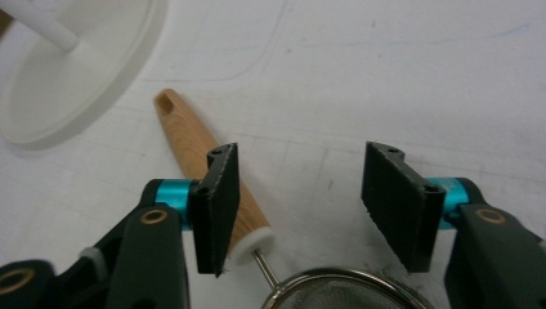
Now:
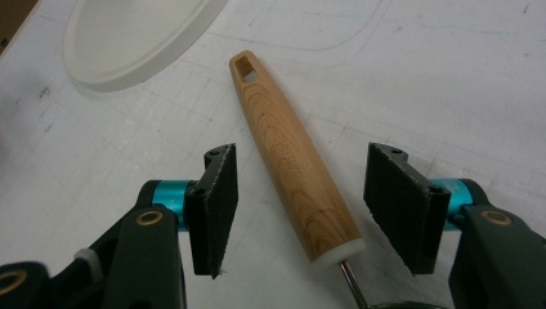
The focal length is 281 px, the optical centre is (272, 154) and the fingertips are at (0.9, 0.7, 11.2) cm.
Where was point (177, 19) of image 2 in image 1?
[105, 72]
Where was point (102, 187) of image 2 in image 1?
[41, 242]
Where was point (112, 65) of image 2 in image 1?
[47, 122]
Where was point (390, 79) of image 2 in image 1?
[287, 91]
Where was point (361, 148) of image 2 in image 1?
[270, 153]
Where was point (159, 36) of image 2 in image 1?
[90, 89]
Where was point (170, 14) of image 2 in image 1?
[100, 68]
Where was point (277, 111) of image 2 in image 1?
[191, 134]
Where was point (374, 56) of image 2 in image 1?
[272, 75]
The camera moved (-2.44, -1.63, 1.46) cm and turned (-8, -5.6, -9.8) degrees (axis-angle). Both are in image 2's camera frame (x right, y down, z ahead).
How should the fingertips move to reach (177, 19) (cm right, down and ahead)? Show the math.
In image 1: (105, 72)
Lens distortion: small
Corrected for the turn = (105, 72) rotated by (8, 5.6, 9.8) degrees = (151, 7)
Shift in x = 151 - 177 = -26 px
Pixels from centre = 151 - 272 = -121 px
Depth = (focal length * move right - pixels from centre * move ahead) / shift = (281 * (-2.44) - (-121) * 1.46) / (-26) = (-685.64 - (-176.66)) / (-26) = -508.98 / (-26) = 19.6 cm
Right of the camera = (x - centre x) * depth / focal length = (177 - 272) * 19.6 / 281 = -6.6 cm
Down from the camera = (y - centre y) * depth / focal length = (19 - 154) * 19.6 / 281 = -9.4 cm
From the fingertips = (right, down, depth) - fingertips = (-6.6, -9.4, 19.6) - (0.9, 0.7, 11.2) = (-7.5, -10.1, 8.4) cm
Is that point where the fingertips would close? no
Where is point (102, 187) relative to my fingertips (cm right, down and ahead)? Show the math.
In image 1: (41, 242)
Lens distortion: small
Corrected for the turn = (41, 242) rotated by (8, 5.6, 9.8) degrees = (81, 162)
Shift in y = 162 - 187 = -25 px
Pixels from centre = 162 - 154 = 8 px
Depth = (focal length * move down - pixels from centre * move ahead) / shift = (281 * (-1.63) - 8 * 1.46) / (-25) = (-458.03 - 11.68) / (-25) = -469.71 / (-25) = 18.8 cm
Right of the camera = (x - centre x) * depth / focal length = (102 - 272) * 18.8 / 281 = -11.4 cm
Down from the camera = (y - centre y) * depth / focal length = (187 - 154) * 18.8 / 281 = 2.2 cm
From the fingertips = (right, down, depth) - fingertips = (-11.4, 2.2, 18.8) - (0.9, 0.7, 11.2) = (-12.3, 1.5, 7.6) cm
Is that point where the fingertips would close? no
